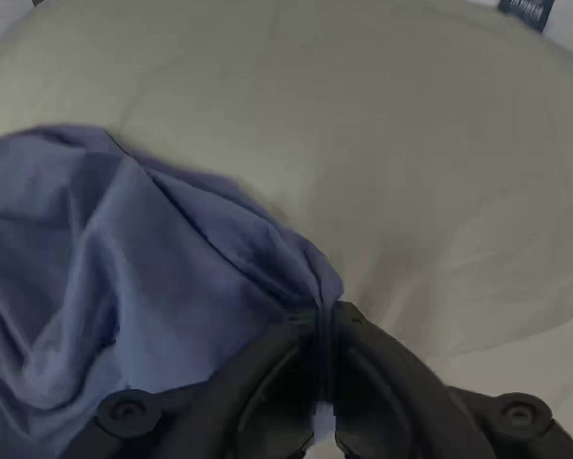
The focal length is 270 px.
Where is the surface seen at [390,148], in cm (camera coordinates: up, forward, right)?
(5.9, 18.2, 7.6)

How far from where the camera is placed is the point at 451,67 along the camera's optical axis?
0.750 ft

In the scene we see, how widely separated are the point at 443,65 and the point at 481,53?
4.36 inches

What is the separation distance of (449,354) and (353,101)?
0.201 m

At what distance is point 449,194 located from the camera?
0.549 feet

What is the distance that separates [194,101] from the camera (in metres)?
0.202

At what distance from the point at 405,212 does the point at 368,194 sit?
2.7 centimetres

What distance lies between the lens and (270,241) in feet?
0.486

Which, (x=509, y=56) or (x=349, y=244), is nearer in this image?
(x=349, y=244)

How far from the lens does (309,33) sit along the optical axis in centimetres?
24.5

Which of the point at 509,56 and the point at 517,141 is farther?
the point at 509,56

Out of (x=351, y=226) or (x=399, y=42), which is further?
(x=399, y=42)

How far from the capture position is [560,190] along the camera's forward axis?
162 millimetres

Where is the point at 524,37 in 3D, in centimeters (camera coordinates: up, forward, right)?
(38.6, 30.5, 48.6)

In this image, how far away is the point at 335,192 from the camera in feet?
0.559

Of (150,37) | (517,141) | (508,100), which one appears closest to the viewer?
(517,141)

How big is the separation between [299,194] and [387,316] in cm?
9.1

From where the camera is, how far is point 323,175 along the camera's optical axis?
175 mm

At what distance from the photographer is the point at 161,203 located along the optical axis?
16.0 centimetres

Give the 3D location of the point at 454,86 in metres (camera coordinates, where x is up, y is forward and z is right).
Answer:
(0.144, 0.214, 0.170)

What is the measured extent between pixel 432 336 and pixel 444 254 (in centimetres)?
5.3

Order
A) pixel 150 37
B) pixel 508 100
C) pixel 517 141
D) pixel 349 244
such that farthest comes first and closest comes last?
pixel 150 37 → pixel 508 100 → pixel 517 141 → pixel 349 244

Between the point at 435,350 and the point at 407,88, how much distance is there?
218 millimetres
